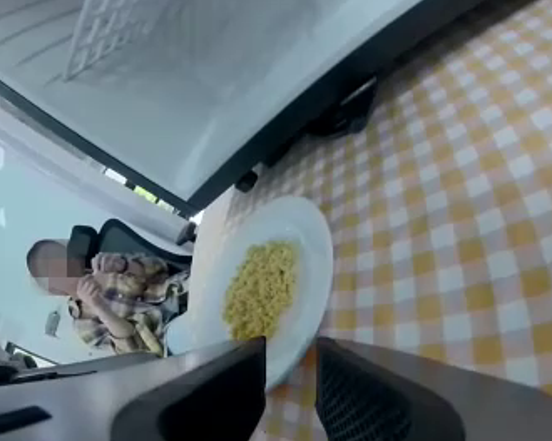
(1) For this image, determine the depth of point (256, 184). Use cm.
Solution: Its depth is about 29.4cm.
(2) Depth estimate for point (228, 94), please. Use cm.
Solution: Depth: 35.4cm.
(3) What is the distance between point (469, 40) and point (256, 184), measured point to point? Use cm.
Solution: approx 24.5cm
